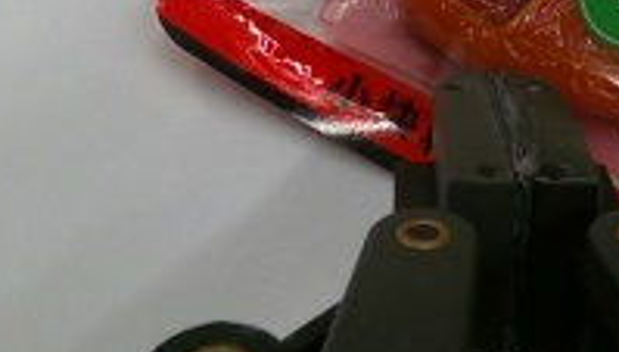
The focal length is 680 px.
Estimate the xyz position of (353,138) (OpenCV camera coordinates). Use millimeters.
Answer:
(7, -6, 110)

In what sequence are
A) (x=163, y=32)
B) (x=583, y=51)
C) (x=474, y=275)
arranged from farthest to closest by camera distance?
1. (x=163, y=32)
2. (x=583, y=51)
3. (x=474, y=275)

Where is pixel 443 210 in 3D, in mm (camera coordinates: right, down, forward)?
(14, 4, 69)

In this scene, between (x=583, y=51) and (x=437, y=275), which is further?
(x=583, y=51)

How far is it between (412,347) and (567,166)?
3.1 centimetres

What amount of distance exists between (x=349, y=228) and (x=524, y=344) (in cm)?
3.8

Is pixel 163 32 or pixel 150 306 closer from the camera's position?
pixel 150 306

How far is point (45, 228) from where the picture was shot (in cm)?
11.0

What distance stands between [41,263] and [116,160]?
0.018m

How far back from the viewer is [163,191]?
11.2 centimetres

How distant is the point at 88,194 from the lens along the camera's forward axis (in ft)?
0.367

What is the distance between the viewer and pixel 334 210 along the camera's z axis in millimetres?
109

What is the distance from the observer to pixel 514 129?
0.080 metres

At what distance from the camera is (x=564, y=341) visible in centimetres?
7.5

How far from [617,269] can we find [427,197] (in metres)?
0.028

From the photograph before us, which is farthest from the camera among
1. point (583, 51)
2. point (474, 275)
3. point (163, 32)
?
point (163, 32)

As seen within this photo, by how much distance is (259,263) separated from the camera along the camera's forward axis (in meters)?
0.106

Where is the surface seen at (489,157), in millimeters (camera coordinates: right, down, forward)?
(20, -2, 75)

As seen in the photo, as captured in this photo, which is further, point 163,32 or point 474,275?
point 163,32

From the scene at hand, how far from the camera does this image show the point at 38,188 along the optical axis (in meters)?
0.113

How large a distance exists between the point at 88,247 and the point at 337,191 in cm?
3.8

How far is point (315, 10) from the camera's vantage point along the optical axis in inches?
4.52
